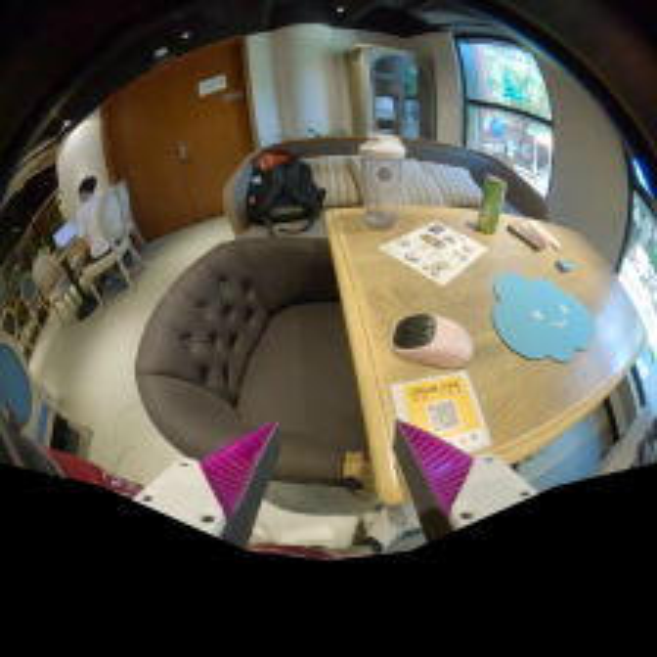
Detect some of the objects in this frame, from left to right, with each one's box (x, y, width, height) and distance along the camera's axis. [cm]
1. brown leather armchair: [135, 238, 232, 249], 68.2 cm
2. black backpack: [246, 150, 80, 88], 114.2 cm
3. striped cushion: [302, 155, 59, 53], 124.7 cm
4. striped cushion: [349, 155, 97, 50], 115.8 cm
5. clear plastic bottle: [358, 132, 47, 97], 40.4 cm
6. white printed paper: [378, 223, 109, 62], 46.1 cm
7. yellow QR code card: [393, 372, 97, 80], 25.9 cm
8. pink computer mouse: [393, 314, 79, 56], 28.8 cm
9. striped cushion: [419, 161, 62, 47], 115.0 cm
10. green can: [478, 176, 29, 59], 44.7 cm

